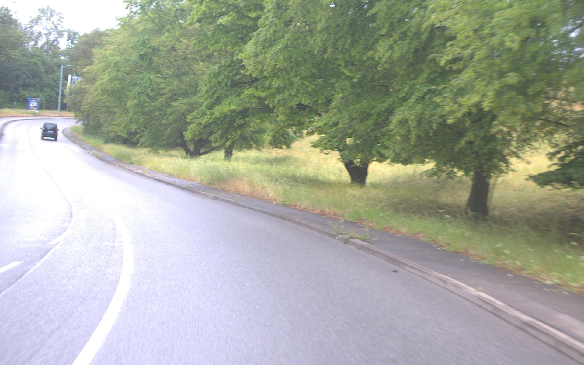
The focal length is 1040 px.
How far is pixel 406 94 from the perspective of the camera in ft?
79.4

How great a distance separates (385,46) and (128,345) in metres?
16.5

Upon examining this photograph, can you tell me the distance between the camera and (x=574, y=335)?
8.73 m

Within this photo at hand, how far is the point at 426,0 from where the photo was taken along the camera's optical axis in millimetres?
22464

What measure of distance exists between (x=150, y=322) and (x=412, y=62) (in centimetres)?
1399

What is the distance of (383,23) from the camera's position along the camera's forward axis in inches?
966

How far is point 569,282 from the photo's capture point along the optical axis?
12.3 metres

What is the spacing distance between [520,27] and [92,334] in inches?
294

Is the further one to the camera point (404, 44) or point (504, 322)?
point (404, 44)

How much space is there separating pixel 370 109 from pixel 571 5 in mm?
10897

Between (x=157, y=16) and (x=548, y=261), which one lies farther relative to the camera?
(x=157, y=16)

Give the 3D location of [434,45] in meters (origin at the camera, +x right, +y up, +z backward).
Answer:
(3.08, 2.82, -22.14)

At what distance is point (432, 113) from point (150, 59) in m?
49.2

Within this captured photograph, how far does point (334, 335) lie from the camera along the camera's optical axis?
367 inches

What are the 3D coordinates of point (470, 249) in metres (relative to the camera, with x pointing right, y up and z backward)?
(2.83, -1.10, -16.39)

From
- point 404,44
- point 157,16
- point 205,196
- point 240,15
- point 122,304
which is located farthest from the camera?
point 157,16

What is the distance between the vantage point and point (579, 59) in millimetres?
14288

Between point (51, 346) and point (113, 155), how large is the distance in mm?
68352

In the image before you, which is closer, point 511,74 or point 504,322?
point 504,322

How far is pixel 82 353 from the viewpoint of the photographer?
8177mm

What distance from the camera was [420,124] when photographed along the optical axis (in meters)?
21.4

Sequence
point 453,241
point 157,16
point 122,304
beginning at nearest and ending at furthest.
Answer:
point 122,304 → point 453,241 → point 157,16

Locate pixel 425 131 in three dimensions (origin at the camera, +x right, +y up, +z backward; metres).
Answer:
(2.82, 0.99, -21.74)
